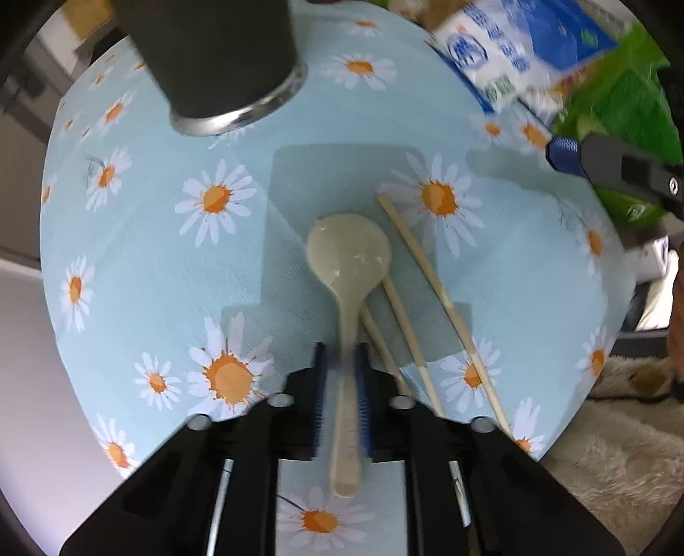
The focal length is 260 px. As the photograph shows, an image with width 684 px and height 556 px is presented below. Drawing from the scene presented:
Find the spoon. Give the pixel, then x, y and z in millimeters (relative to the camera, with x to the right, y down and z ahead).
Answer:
(349, 265), at (3, -10, 124)

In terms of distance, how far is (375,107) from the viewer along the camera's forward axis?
0.15 meters

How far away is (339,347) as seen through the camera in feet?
0.42

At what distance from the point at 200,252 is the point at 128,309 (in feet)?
0.22

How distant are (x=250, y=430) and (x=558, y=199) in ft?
0.79

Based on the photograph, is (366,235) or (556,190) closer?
(366,235)

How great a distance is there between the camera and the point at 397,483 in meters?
0.12

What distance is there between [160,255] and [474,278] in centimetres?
18.8

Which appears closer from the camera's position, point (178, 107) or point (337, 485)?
point (337, 485)

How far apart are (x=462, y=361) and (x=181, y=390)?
0.16 m

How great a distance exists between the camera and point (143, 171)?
143mm

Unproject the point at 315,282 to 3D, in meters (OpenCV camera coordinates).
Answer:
(-0.014, -0.002, 0.134)

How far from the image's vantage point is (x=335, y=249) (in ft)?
0.41

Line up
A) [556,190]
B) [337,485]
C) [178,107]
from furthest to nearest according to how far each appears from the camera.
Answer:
[556,190]
[178,107]
[337,485]

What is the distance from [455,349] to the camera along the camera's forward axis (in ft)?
0.43

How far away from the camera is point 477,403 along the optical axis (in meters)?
0.13

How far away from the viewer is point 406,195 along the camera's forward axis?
0.470 feet

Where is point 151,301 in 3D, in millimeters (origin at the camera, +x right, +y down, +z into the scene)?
(-118, 9, 130)
